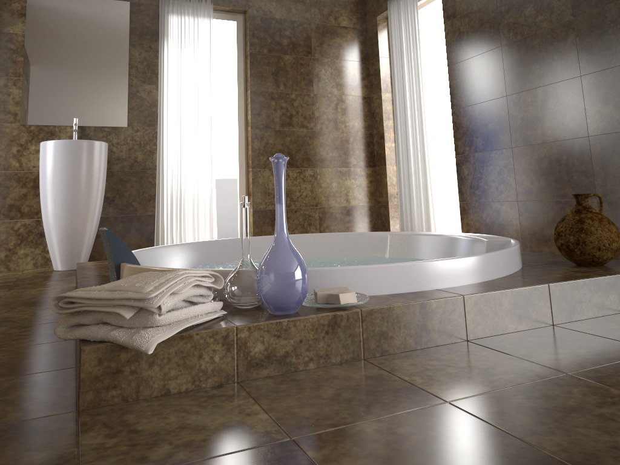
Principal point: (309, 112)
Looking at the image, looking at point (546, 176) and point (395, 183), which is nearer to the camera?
point (546, 176)

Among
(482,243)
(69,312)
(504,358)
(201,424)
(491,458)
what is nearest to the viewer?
(491,458)

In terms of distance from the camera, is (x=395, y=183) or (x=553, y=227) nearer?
(x=553, y=227)

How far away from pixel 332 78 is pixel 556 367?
13.2 feet

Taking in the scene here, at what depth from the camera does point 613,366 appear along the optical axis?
1.21 m

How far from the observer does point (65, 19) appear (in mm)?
4210

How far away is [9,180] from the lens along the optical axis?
3869 millimetres

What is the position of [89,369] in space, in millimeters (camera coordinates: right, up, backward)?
(-458, -534, -1088)

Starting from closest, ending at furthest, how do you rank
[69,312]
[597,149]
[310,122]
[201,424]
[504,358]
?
[201,424] → [69,312] → [504,358] → [597,149] → [310,122]

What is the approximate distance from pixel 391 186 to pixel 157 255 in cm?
278

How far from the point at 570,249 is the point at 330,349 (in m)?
1.13

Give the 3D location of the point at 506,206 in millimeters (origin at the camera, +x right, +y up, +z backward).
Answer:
(1340, -645, -3568)

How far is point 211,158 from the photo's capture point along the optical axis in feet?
14.6

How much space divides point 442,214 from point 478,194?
111 cm

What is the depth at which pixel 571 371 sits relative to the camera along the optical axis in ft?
3.89

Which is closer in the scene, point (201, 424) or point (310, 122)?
point (201, 424)

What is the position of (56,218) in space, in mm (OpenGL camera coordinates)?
(-1752, -736, -3608)

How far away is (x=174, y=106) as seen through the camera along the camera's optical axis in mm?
4444

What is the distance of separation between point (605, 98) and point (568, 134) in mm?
315

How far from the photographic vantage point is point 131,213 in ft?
13.7

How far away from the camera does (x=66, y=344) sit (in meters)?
1.60

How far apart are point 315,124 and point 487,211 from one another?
183 cm

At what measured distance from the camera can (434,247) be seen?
2.80 meters
